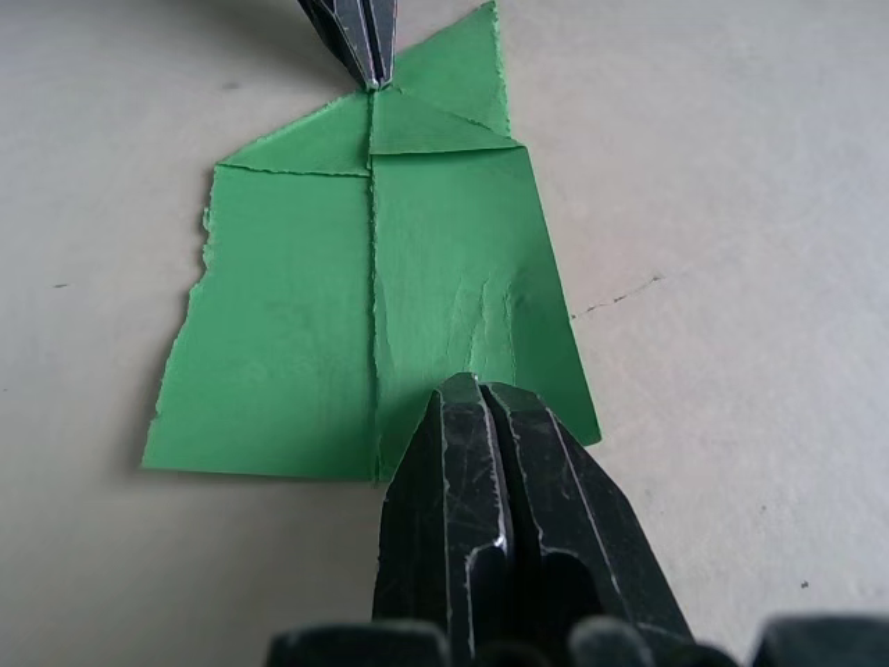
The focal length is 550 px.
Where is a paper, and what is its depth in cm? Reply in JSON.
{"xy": [381, 264], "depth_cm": 11.9}
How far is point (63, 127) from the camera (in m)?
0.135
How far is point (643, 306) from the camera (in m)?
0.114
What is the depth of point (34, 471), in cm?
9.4
